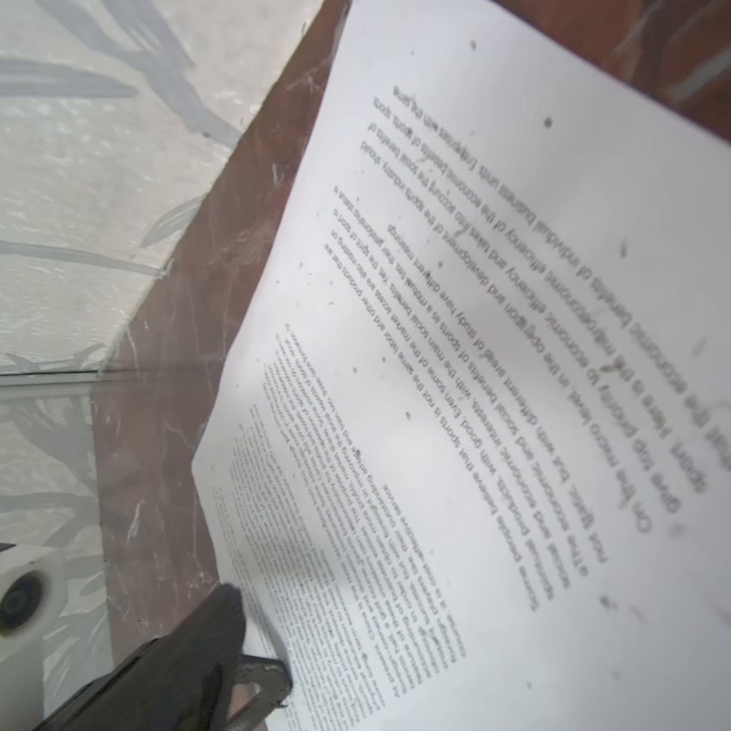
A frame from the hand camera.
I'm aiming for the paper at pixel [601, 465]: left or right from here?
right
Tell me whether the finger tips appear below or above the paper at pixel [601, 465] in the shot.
below
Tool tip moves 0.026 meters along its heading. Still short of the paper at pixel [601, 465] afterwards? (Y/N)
N
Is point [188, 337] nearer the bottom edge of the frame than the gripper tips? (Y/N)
N
